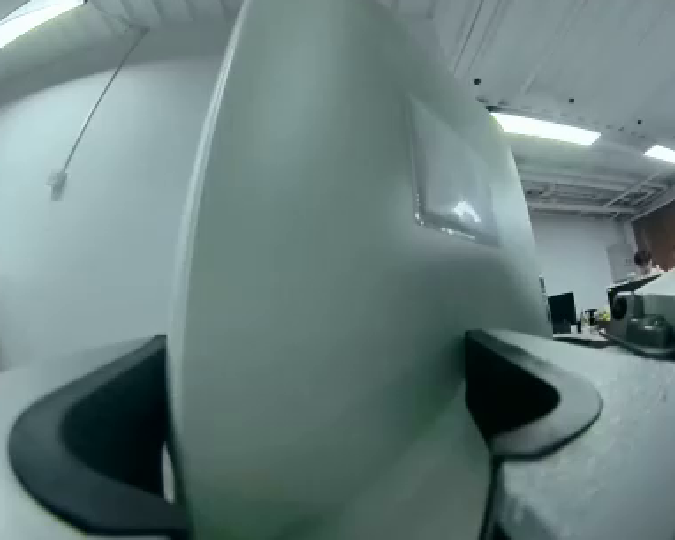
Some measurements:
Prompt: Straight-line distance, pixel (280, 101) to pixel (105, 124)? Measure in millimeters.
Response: Pixel (280, 101) and pixel (105, 124) sit about 1683mm from each other.

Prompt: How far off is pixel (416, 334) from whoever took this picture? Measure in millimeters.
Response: From the lens, pixel (416, 334) is about 111mm away.

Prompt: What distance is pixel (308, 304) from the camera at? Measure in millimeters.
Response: Pixel (308, 304) appears at a camera distance of 90mm.

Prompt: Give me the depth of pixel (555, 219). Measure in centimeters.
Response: From the viewpoint of this photo, pixel (555, 219) is 378.0cm away.

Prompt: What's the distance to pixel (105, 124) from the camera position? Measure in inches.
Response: Pixel (105, 124) is at a depth of 39.6in.

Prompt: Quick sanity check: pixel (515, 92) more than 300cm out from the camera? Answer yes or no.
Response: no

